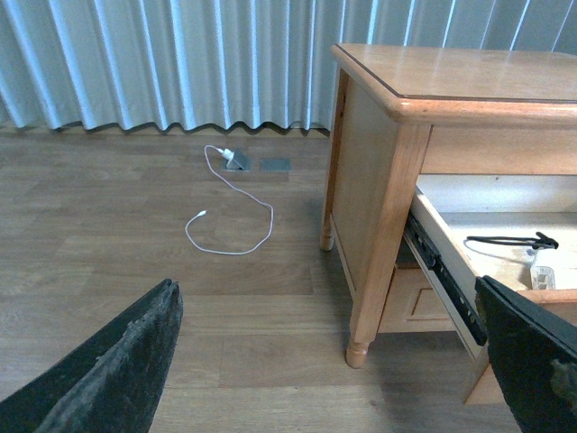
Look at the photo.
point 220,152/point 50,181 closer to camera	point 50,181
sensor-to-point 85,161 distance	4.8 ft
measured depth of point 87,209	3.7 ft
